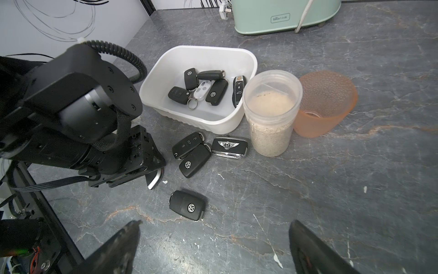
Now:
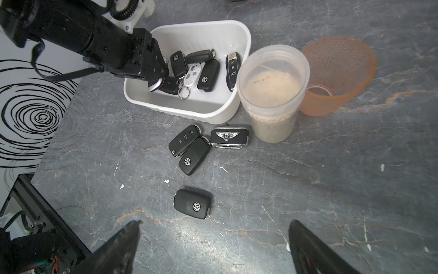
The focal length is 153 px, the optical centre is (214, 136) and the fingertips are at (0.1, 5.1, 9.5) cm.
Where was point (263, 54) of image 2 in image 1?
[266, 75]
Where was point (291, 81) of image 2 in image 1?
[288, 99]
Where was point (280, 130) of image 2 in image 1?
[276, 142]
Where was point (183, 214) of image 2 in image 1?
[177, 214]
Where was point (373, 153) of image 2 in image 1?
[357, 176]
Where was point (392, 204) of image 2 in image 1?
[373, 224]
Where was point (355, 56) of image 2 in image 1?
[342, 89]
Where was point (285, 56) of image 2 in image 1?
[284, 80]
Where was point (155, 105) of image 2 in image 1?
[165, 109]
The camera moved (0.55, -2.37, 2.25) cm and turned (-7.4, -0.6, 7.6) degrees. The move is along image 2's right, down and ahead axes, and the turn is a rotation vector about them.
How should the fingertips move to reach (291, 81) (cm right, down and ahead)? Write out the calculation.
In image 1: (288, 99)
Lens distortion: small
With the camera's turn undone = (288, 99) rotated by (7.4, 0.6, -7.6) degrees = (286, 67)
Shift in y = 67 - 81 = -14 px
Pixels from centre = 67 - 136 = -69 px
Depth = (focal length * move down - pixels from centre * move ahead) / shift = (153 * (-2.37) - (-69) * 2.25) / (-14) = (-362.61 - (-155.25)) / (-14) = -207.36 / (-14) = 14.8 cm
Right of the camera: about 7.4 cm
Down from the camera: about -5.0 cm
Offset = (right, down, depth) - fingertips = (7.4, -5.0, 14.8) - (0.1, 5.1, 9.5) = (7.3, -10.1, 5.3) cm
Would the fingertips close on that exact spot? no
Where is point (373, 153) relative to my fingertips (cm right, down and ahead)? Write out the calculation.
In image 1: (357, 176)
Lens distortion: small, but non-square pixels can throw off triangulation
Depth: about 19.6 cm
Right of the camera: about 20.4 cm
Down from the camera: about 2.0 cm
Offset = (right, down, depth) - fingertips = (20.4, 2.0, 19.6) - (0.1, 5.1, 9.5) = (20.3, -3.1, 10.1) cm
Would the fingertips close on that exact spot? no
